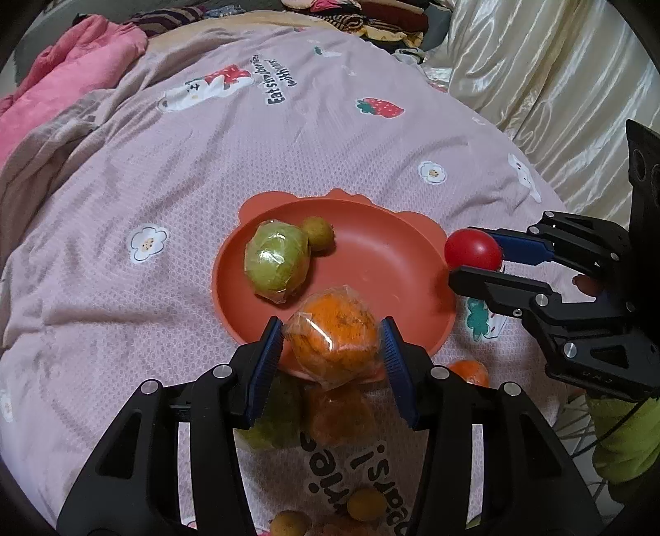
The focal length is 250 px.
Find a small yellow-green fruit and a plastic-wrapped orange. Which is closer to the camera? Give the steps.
Small yellow-green fruit: at (319, 231), depth ≈ 17.7 cm
Plastic-wrapped orange: at (331, 334), depth ≈ 9.8 cm
Compare the depths: 9.8 < 17.7
Closer to the camera: plastic-wrapped orange
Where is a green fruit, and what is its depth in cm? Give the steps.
Location: (276, 263)
Edge pixels: (267, 297), (285, 223)
Span in pixels = √((285 - 267)² + (297 - 223)²) = 76 px
Real span ≈ 4.7 cm
Depth = focal length × real span / span in pixels = 250 × 4.7 / 76 = 15.5 cm
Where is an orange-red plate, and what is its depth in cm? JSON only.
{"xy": [388, 255], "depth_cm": 18.8}
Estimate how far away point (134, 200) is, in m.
0.164
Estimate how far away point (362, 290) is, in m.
0.178
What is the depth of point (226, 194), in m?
0.192
